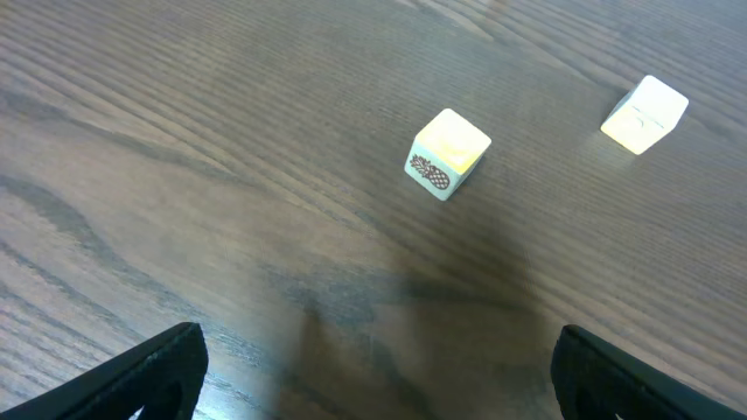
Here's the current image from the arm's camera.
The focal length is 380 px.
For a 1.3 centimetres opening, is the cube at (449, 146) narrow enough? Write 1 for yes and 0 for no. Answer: 0
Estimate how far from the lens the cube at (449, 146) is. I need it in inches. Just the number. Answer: 7
